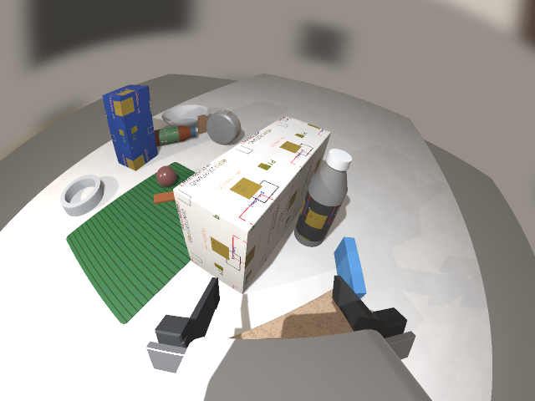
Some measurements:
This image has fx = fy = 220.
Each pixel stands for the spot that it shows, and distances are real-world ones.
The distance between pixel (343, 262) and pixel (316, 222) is 2.8 inches.
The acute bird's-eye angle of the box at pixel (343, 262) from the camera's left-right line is 87 degrees.
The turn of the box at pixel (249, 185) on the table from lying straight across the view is 61 degrees.
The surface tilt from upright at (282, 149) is 90 degrees.
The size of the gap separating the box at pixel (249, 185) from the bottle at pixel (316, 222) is 0.4 inches.
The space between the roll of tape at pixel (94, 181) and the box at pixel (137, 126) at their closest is 3.0 inches.
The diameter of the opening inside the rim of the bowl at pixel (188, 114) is 5.7 inches.
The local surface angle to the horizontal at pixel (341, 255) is 90 degrees.
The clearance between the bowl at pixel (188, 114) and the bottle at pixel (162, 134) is 0.7 inches.
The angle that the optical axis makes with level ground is 43 degrees.
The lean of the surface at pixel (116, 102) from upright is 1 degree.
